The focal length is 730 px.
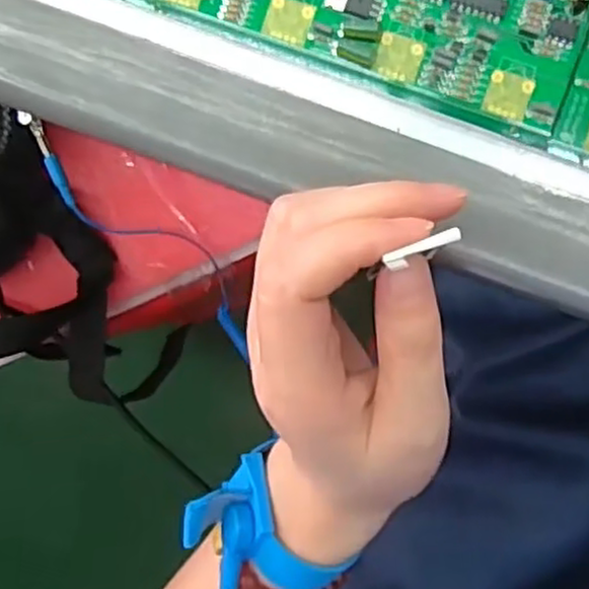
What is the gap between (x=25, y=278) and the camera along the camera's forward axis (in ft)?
1.800

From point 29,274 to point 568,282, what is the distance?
16.50 inches

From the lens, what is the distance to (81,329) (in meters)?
0.520

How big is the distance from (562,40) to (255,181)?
4.49 inches

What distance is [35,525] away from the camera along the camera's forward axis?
1230 mm

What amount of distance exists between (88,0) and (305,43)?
7.6 cm

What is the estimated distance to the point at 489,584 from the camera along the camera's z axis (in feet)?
1.252

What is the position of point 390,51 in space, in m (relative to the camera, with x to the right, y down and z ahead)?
(0.033, -0.084, 0.241)

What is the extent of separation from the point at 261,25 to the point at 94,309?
0.320 m

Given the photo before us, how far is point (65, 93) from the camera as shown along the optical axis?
0.813 ft

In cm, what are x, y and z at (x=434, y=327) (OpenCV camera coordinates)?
(3.8, 0.8, 20.0)

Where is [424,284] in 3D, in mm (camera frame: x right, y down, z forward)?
(35, -4, 195)

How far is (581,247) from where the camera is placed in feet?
0.782

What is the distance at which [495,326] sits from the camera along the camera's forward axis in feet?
1.318

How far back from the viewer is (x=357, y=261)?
0.602 ft

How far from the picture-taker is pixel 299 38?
24.5cm
